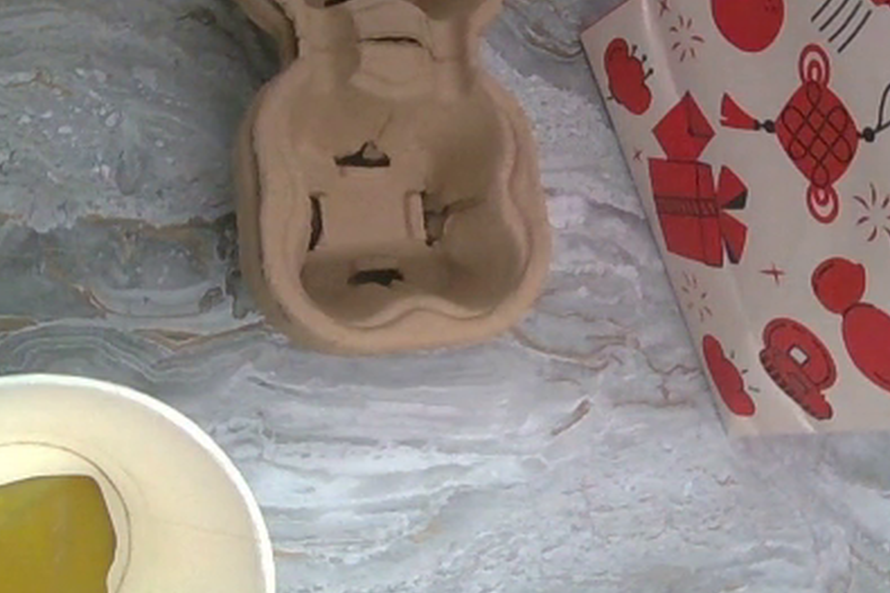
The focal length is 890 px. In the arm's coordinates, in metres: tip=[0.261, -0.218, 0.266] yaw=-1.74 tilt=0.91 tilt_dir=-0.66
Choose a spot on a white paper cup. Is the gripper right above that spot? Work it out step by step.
White paper cup: at (201, 537)
Going straight down, the gripper lands at: (163, 491)
Offset right in the image ≈ -0.007 m (as if seen from straight overhead; perspective puts the point's pixel right of the landing spot)
Offset up in the image ≈ -0.008 m
Image right, in the arm's axes = (cos(yaw), sin(yaw)) = (cos(-1.74), sin(-1.74)) = (-0.168, -0.986)
Image up, in the arm's axes = (-sin(yaw), cos(yaw)) = (0.986, -0.168)
Move = offset right × image right + offset up × image up = -0.007 × (-0.168, -0.986) + (-0.008) × (0.986, -0.168) = (-0.007, 0.008) m
New position = tip + move = (0.261, -0.218) + (-0.007, 0.008) = (0.254, -0.210) m
Length of the move = √((-0.007)² + 0.008²) = 0.011 m
Lined up (within 0.02 m)? 0.011 < 0.02, so yes
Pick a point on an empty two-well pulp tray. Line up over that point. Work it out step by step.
Empty two-well pulp tray: at (384, 86)
Going straight down, the gripper lands at: (163, 491)
Offset right in the image ≈ 0.048 m
Offset up in the image ≈ 0.136 m
Image right, in the arm's axes = (cos(yaw), sin(yaw)) = (cos(-1.74), sin(-1.74)) = (-0.168, -0.986)
Image up, in the arm's axes = (-sin(yaw), cos(yaw)) = (0.986, -0.168)
Move = offset right × image right + offset up × image up = 0.048 × (-0.168, -0.986) + 0.136 × (0.986, -0.168) = (0.126, -0.070) m
New position = tip + move = (0.261, -0.218) + (0.126, -0.070) = (0.387, -0.288) m
Length of the move = √(0.126² + (-0.070)²) = 0.144 m
Lined up to begin with (within 0.02 m)? 0.144 ≥ 0.02, so no
